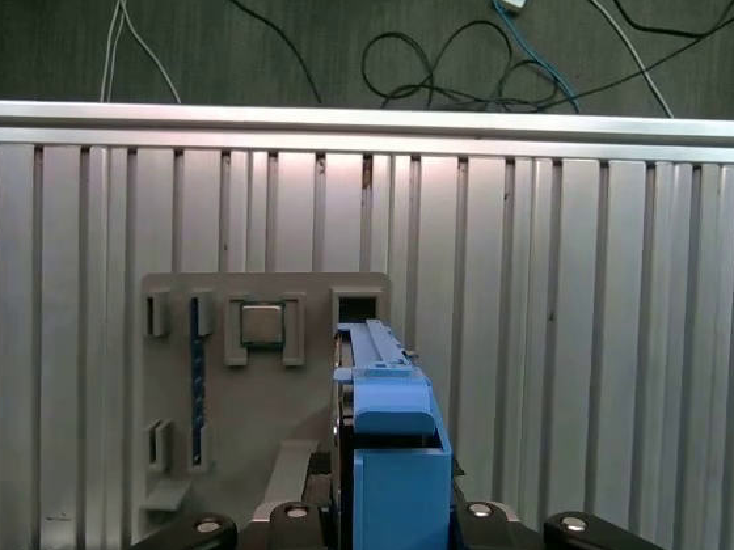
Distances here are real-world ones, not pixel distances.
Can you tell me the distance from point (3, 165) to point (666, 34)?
4.767ft

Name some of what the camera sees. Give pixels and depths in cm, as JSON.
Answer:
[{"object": "ribbed metal table", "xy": [585, 350], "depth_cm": 45.0}, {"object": "disk", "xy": [395, 482], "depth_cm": 11.2}, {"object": "grey holder tray", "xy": [244, 417], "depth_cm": 43.3}, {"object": "slatted desk", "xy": [585, 322], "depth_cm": 45.0}]

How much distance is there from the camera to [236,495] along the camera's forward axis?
17.13 inches

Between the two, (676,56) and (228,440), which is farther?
(676,56)

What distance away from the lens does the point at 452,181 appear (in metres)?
0.443

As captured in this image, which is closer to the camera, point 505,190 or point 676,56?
point 505,190

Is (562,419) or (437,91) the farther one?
(437,91)

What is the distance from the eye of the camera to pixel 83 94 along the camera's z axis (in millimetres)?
1243

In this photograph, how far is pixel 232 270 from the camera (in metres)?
0.437

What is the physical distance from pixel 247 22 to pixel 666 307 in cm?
116.5

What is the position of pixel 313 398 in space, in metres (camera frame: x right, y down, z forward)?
(-0.045, 0.104, 0.434)

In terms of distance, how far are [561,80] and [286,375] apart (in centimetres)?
116.1

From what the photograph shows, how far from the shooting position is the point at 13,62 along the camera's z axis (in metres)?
1.238

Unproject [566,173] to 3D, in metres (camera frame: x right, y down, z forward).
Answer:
(0.169, -0.086, 0.445)

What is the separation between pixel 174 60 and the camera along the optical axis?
124.9 centimetres

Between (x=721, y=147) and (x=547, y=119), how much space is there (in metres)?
0.153

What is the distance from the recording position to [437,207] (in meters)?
0.443

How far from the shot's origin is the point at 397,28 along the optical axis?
4.162 feet
